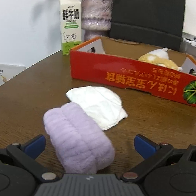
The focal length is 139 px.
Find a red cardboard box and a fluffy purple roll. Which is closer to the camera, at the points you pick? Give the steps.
Red cardboard box: at (139, 78), depth ≈ 26.5 cm
Fluffy purple roll: at (78, 139), depth ≈ 12.9 cm
Comparison: 12.9 < 26.5
Closer to the camera: fluffy purple roll
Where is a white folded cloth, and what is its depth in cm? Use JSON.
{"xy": [100, 106], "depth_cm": 22.8}
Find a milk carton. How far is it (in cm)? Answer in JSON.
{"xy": [70, 24], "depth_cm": 43.2}
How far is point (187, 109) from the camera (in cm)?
24.0
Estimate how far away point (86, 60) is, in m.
0.286
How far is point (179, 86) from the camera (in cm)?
23.9
